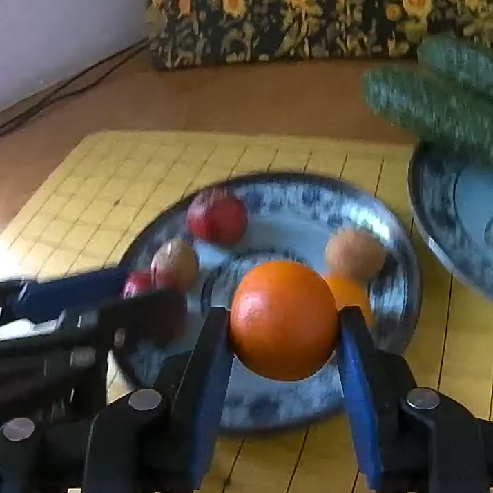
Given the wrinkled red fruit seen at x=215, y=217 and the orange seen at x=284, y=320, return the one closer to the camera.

orange

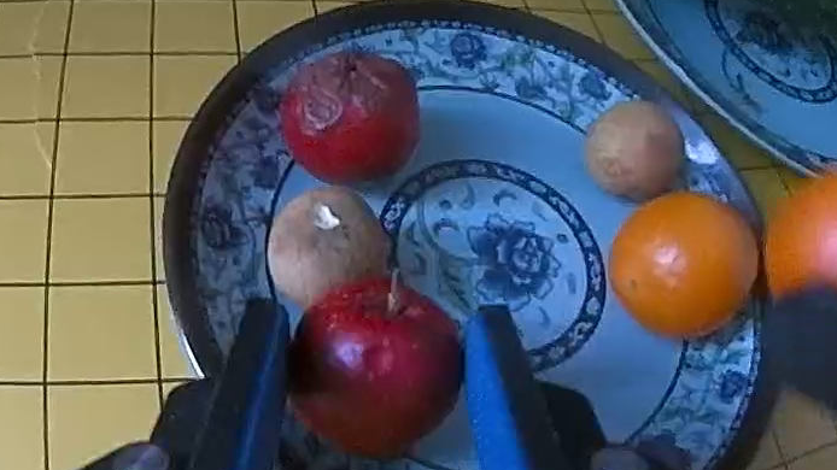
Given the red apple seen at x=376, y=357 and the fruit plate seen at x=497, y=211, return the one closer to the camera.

red apple

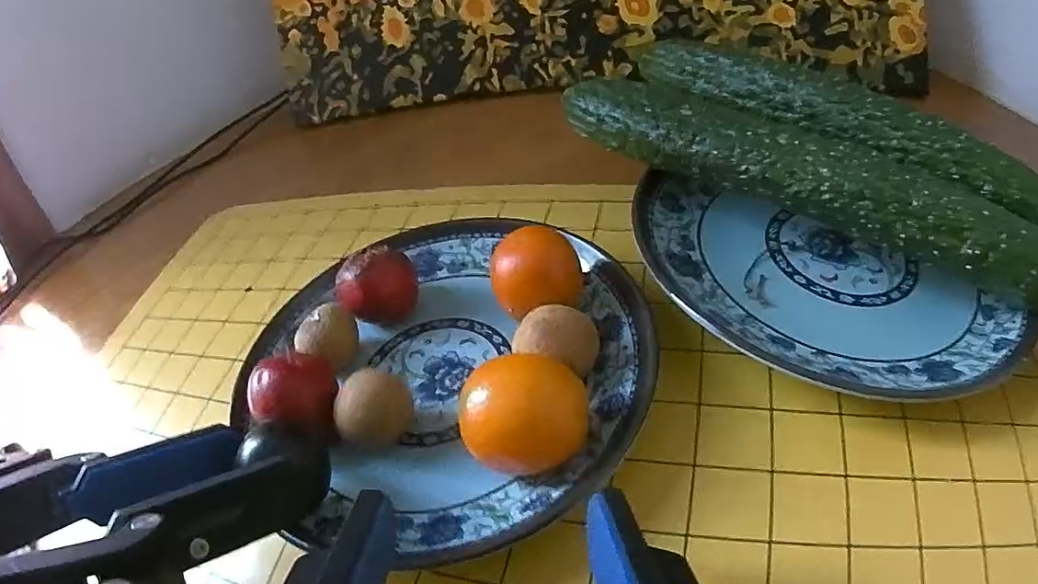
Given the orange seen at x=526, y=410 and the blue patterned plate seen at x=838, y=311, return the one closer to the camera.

orange

